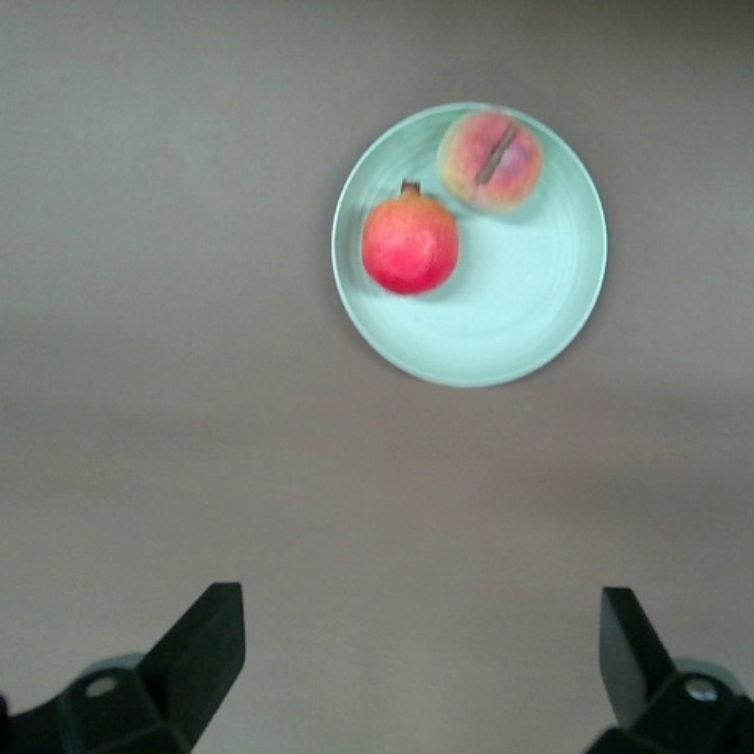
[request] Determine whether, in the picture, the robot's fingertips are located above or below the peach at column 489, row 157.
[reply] below
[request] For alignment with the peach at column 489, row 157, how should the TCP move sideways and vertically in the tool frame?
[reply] right by 3.0 cm, then up by 19.1 cm
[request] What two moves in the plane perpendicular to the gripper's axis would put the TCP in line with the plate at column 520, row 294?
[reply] right by 6.1 cm, then up by 9.0 cm
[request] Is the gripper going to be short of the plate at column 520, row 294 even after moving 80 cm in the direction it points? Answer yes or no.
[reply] no
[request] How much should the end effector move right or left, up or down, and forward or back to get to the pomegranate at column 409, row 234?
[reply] left by 3.0 cm, then up by 13.3 cm, then forward by 30.8 cm
